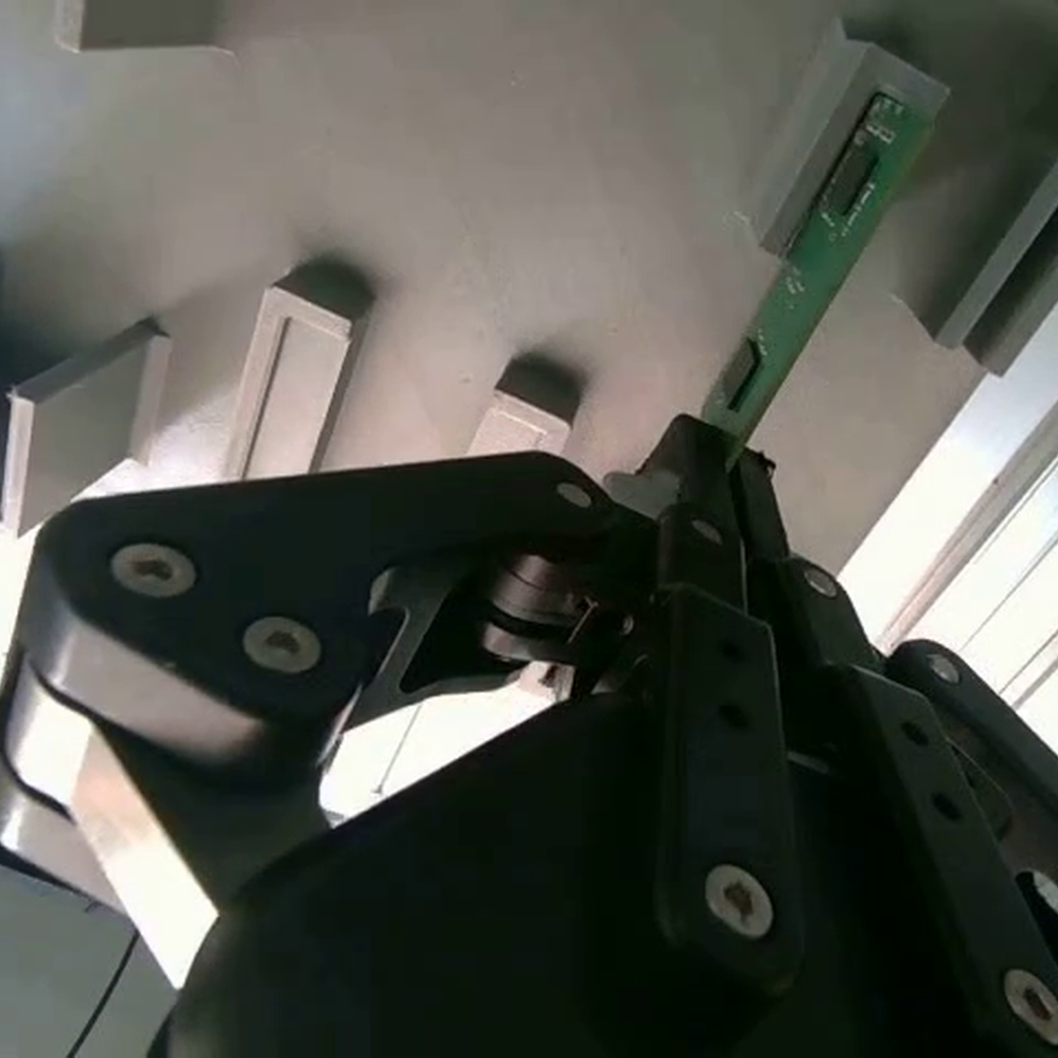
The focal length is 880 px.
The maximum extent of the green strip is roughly 6.1cm.
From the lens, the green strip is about 13.9cm away.
